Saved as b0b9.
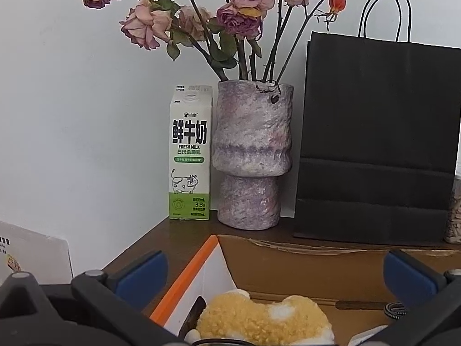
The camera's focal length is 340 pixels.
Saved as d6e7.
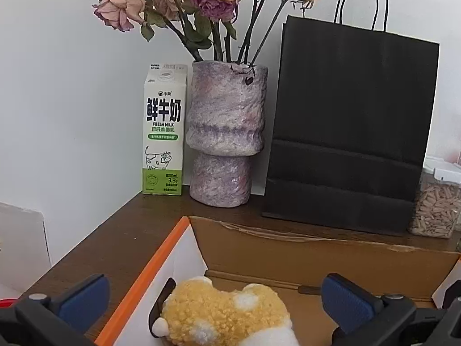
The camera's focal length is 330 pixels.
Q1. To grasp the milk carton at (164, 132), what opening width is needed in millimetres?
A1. ~72 millimeters

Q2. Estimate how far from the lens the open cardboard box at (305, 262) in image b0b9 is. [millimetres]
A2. ~343 millimeters

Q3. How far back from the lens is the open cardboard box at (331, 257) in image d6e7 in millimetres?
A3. ~345 millimeters

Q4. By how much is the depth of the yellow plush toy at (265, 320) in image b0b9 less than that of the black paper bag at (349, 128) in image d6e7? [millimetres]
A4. 256 millimeters

